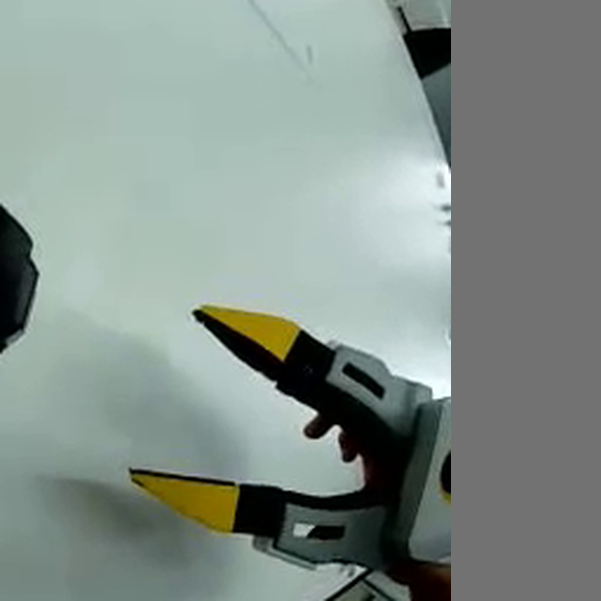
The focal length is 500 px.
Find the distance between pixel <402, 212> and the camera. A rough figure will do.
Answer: 86 cm
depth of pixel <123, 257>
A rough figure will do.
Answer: 27 cm
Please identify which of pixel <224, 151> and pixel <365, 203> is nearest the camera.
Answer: pixel <224, 151>
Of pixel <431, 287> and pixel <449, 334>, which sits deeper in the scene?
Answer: pixel <449, 334>
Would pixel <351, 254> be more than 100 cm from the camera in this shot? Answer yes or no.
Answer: no
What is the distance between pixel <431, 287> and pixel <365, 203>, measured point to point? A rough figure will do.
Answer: 55 cm
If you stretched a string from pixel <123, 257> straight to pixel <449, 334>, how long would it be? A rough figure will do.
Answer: 140 cm
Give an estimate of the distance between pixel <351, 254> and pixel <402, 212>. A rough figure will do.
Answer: 34 cm
